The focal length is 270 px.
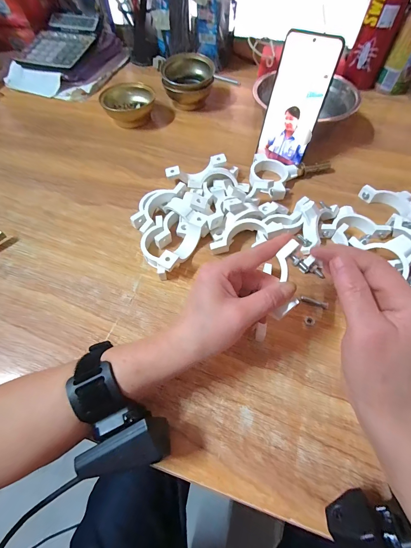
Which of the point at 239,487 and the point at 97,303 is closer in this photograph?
the point at 239,487

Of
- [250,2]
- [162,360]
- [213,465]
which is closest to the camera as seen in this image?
[162,360]

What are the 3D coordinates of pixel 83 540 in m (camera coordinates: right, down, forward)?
(-0.178, 0.391, 0.394)

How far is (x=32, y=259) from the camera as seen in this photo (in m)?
0.345

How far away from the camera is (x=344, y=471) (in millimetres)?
225

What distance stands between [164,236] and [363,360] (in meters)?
0.250

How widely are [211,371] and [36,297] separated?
0.221 m

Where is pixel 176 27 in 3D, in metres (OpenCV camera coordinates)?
(-0.060, -0.514, 0.559)

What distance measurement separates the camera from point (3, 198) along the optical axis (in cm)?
40.4

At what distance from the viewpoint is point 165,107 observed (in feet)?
1.671

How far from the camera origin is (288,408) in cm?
24.8

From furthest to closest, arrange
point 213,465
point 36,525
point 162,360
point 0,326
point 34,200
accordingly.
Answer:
point 36,525, point 34,200, point 0,326, point 213,465, point 162,360

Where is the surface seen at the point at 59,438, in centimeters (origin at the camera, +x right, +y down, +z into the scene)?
(-10.9, 12.3, 20.1)

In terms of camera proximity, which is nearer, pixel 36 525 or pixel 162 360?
pixel 162 360

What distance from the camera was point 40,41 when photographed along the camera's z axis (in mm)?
579

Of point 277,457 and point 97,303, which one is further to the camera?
point 97,303

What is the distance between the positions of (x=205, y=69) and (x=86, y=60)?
28.5 centimetres

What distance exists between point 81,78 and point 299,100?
483mm

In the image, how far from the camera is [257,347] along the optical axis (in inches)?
11.03

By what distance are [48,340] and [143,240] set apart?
0.153 meters

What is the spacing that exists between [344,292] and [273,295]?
4.9 centimetres

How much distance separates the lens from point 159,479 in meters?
0.430

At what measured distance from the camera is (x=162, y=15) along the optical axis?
54.8 cm
